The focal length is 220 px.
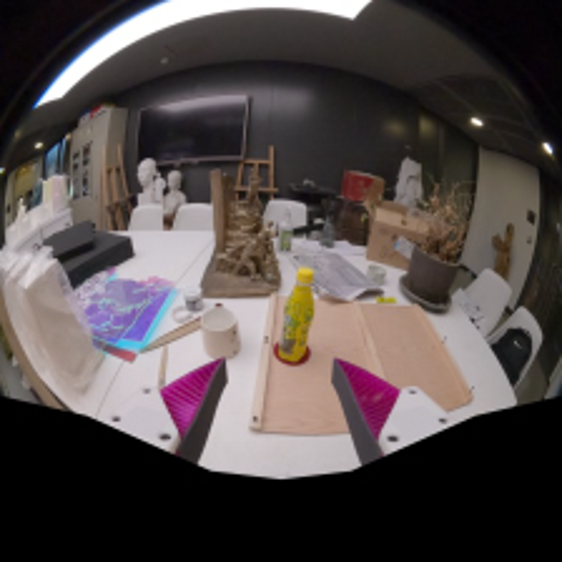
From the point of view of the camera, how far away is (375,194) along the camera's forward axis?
199.3 centimetres

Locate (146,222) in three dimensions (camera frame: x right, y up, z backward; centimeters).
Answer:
(-125.5, 54.3, -171.6)

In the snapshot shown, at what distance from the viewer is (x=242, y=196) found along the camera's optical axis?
257.2cm

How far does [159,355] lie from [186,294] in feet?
0.661

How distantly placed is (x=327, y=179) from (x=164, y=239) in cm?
203.3

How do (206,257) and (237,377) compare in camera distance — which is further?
(206,257)

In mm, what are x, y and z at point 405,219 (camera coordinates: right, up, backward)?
(630, 309, -959)

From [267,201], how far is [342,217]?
0.936 m

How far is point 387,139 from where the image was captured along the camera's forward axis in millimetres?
2138

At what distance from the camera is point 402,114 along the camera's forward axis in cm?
193.1

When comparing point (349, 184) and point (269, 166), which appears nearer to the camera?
point (349, 184)

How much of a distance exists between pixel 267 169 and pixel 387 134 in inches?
65.66

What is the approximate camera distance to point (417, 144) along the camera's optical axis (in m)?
2.125

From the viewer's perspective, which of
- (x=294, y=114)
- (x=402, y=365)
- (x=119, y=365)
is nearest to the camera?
(x=119, y=365)

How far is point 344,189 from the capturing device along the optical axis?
7.156 feet

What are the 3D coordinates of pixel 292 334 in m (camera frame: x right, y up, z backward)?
(0.023, -0.113, -0.446)

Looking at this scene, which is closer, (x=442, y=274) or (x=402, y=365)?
(x=402, y=365)

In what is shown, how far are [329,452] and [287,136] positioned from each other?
2.747 m

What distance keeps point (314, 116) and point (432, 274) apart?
237.3cm

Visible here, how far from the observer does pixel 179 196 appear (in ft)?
7.720

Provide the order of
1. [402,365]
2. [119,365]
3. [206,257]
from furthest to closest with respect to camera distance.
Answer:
1. [206,257]
2. [402,365]
3. [119,365]

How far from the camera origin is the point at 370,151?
2.241 m

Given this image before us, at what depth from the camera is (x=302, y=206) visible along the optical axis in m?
1.889
